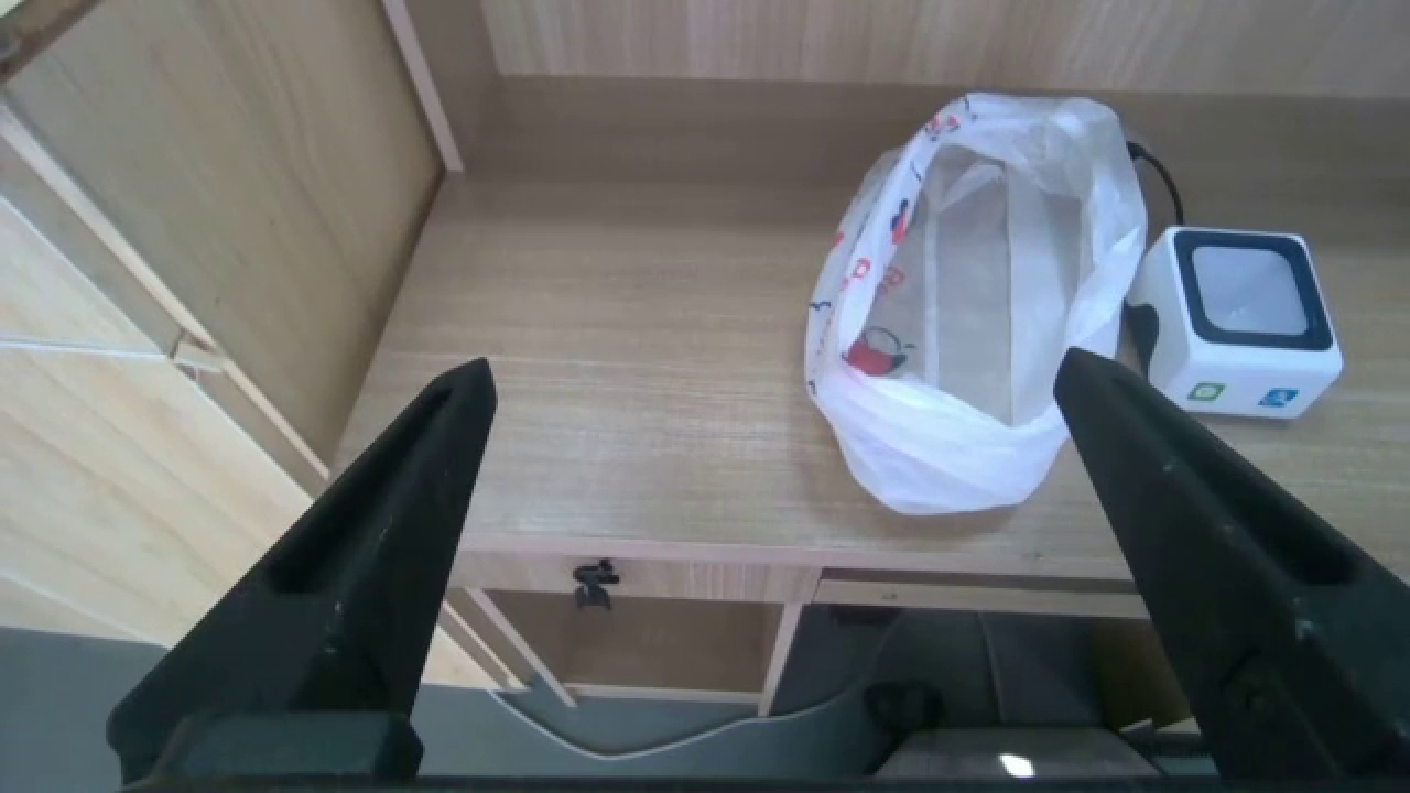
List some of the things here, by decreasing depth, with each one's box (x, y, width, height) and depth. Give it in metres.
- white plastic bag: [804, 95, 342, 420], 0.555 m
- black drawer knob: [573, 560, 48, 50], 0.472 m
- white cube device: [1126, 227, 216, 192], 0.446 m

